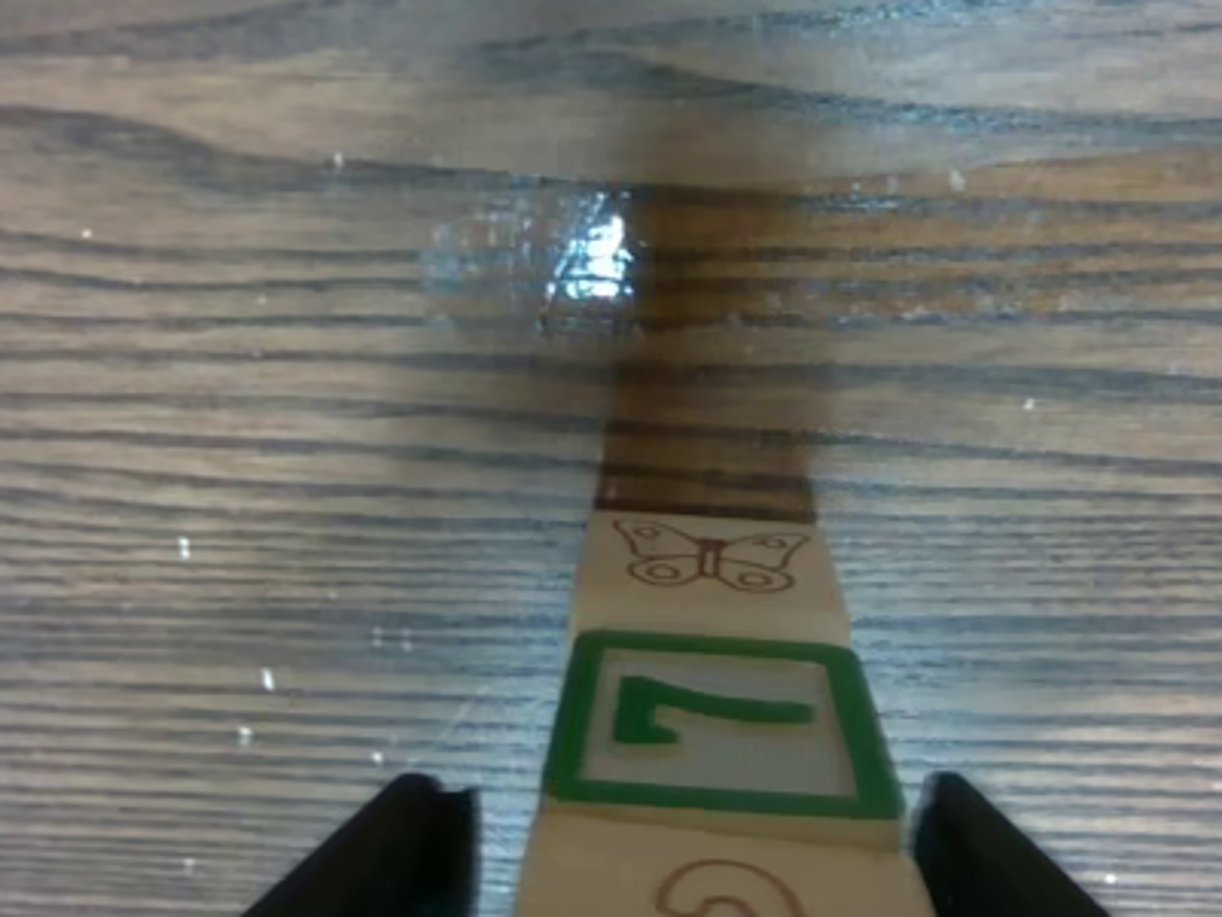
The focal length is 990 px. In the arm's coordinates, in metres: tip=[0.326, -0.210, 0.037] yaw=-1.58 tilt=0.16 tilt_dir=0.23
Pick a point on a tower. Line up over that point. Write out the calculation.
Tower: at (717, 729)
Spot straight below the gripper: (664, 624)
Gap right in the image ≈ 0.006 m
Gap up in the image ≈ 0.013 m, ignoring height (the point only appears below the landing spot because of the viewpoint)
Image right, in the arm's axes = (cos(yaw), sin(yaw)) = (cos(-1.58), sin(-1.58)) = (-0.009, -1.000)
Image up, in the arm's axes = (-sin(yaw), cos(yaw)) = (1.000, -0.009)
Move = gap right × image right + gap up × image up = 0.006 × (-0.009, -1.000) + 0.013 × (1.000, -0.009) = (0.013, -0.006) m
Target = tip + move = (0.326, -0.210) + (0.013, -0.006) = (0.339, -0.216) m
Length of the move = √(0.013² + (-0.006)²) = 0.014 m
Lined up before moving (within 0.02 m)? 0.014 < 0.02, so yes
